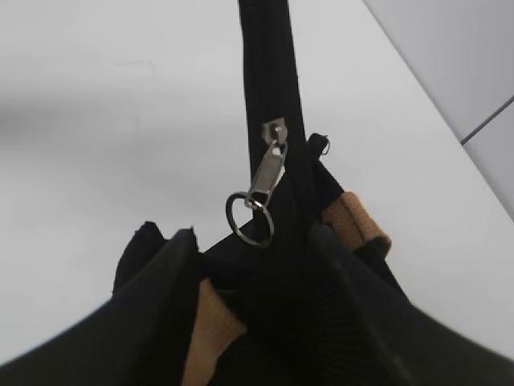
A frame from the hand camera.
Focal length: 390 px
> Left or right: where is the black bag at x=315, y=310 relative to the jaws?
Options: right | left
right
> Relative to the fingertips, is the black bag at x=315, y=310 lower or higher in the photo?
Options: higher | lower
lower
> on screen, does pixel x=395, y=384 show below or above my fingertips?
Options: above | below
below
